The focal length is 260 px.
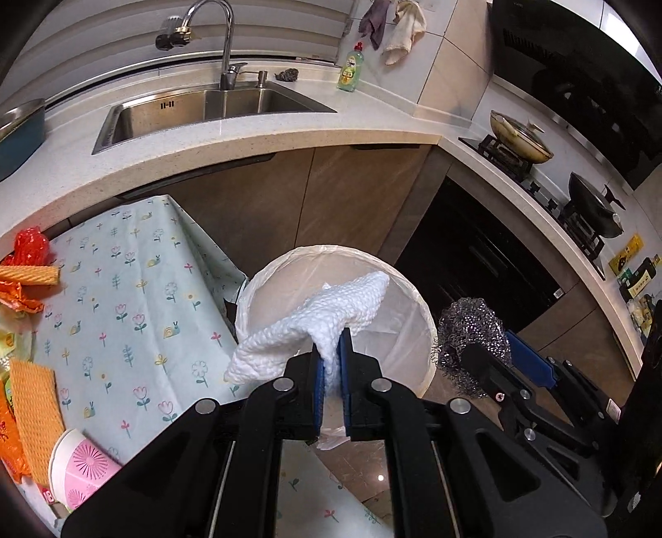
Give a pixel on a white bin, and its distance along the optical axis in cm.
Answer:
[418, 298], 34.1 cm

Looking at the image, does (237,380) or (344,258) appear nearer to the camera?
(237,380)

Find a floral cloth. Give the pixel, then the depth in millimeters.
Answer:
(137, 298), 219 millimeters

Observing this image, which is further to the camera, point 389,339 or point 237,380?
point 389,339

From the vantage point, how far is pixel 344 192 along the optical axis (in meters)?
0.68

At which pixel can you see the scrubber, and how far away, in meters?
[472, 331], 0.135 meters

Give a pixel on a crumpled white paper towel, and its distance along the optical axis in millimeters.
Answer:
(314, 323), 115 millimeters

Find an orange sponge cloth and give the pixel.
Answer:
(35, 414)

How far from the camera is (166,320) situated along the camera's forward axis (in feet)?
0.71

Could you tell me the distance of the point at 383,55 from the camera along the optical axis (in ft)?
2.37

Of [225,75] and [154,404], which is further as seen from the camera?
[225,75]

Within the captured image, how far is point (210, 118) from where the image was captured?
669mm

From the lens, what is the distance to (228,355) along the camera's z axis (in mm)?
215

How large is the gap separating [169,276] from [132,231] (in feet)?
0.37

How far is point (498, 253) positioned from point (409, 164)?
17.01 inches

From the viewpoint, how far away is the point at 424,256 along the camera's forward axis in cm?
101.4

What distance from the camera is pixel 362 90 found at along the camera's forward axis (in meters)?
0.87

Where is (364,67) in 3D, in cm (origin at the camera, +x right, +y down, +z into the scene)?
(13.6, -84.2, 81.6)

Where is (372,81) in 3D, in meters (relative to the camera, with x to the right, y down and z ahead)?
(0.165, -0.765, 0.829)

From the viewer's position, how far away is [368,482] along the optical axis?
0.69m

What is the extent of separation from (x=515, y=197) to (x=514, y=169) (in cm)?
29.3

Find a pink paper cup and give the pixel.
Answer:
(81, 467)

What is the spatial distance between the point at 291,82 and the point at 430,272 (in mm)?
947
